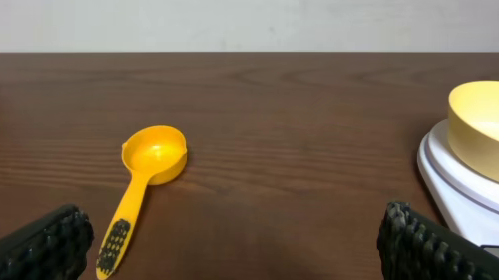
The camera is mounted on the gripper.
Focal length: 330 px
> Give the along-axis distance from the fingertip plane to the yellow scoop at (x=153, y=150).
225 millimeters along the approach axis.
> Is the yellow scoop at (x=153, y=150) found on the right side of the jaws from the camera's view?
No
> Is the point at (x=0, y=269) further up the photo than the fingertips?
No.
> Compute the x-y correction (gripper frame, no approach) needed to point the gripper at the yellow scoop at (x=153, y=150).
Shift 90 millimeters left and 121 millimeters down.
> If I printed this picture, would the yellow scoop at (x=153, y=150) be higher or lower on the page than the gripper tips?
The yellow scoop at (x=153, y=150) is higher in the picture.
